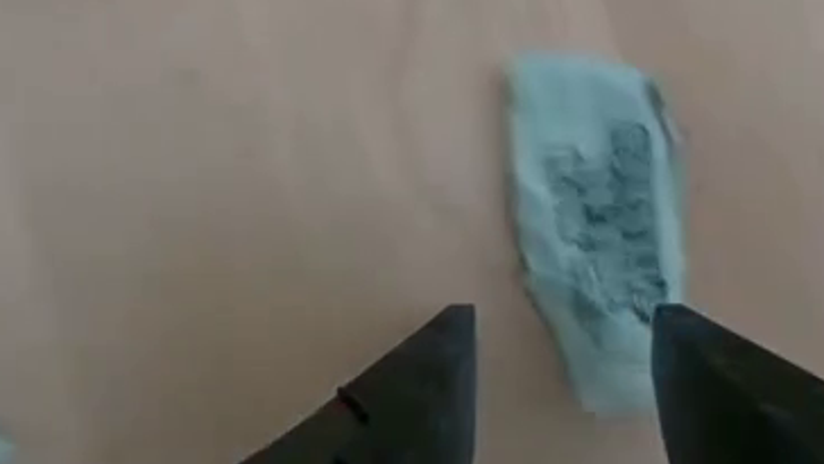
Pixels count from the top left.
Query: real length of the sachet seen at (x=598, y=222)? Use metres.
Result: About 0.059 metres.
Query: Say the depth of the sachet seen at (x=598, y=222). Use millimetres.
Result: About 119 millimetres.
